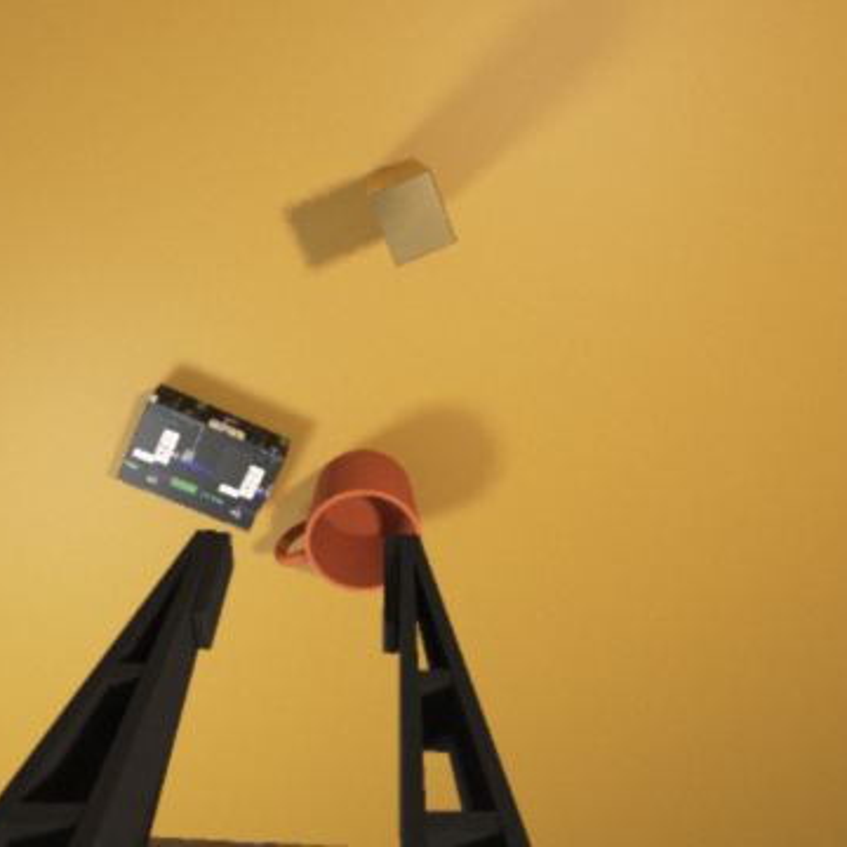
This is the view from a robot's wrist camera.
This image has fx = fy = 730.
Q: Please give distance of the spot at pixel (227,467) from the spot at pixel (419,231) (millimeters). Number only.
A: 248
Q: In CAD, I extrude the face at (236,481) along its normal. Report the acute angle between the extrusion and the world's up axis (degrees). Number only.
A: 0
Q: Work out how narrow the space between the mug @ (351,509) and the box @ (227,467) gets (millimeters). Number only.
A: 23
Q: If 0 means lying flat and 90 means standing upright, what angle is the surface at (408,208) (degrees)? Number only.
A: 0
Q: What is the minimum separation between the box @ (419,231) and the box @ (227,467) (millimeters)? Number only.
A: 175
